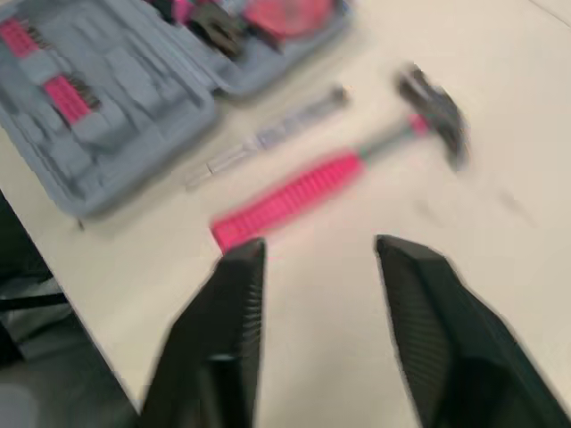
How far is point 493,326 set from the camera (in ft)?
0.21

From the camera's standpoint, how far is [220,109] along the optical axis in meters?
0.26

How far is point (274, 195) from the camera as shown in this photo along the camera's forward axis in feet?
0.75

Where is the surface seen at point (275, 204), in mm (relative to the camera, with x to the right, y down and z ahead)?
(-7, -7, 228)

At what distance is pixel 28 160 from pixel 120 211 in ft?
0.21

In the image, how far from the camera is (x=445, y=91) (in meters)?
0.25

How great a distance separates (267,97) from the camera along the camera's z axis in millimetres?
257

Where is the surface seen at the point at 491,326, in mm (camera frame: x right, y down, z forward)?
(37, 20, 63)

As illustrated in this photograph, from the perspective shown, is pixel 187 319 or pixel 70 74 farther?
pixel 70 74

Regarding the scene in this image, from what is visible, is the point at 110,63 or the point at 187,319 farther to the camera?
the point at 110,63

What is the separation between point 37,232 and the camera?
0.23 metres

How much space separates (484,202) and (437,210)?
3.1cm

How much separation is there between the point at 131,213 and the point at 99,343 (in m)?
0.08

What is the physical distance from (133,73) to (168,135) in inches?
2.22

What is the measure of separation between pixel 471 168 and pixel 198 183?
182 mm

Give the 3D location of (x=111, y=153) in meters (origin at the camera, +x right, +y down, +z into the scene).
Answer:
(-0.120, -0.042, 0.239)

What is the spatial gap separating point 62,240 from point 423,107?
10.25 inches

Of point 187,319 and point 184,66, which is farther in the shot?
point 184,66

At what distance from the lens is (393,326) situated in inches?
3.58

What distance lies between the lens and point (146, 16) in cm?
27.0

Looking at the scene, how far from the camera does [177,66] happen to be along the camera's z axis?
245 mm
